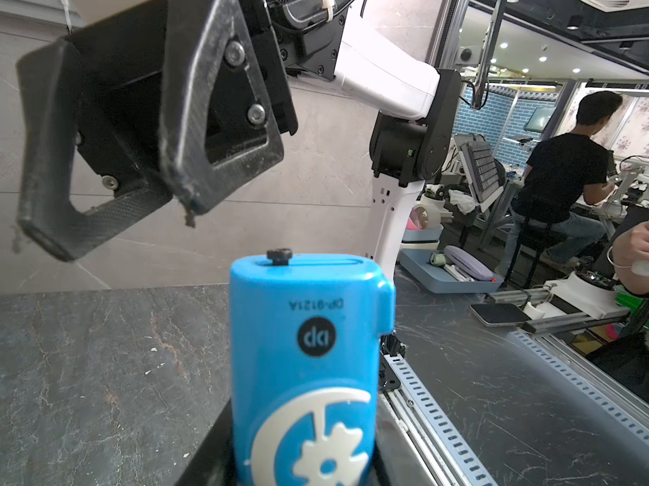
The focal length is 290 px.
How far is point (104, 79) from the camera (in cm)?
11.1
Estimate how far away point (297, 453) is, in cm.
6.0
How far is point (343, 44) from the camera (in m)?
0.23
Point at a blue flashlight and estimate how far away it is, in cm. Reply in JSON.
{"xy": [303, 358], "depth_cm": 5.8}
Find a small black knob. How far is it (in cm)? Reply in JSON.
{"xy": [277, 257], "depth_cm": 6.5}
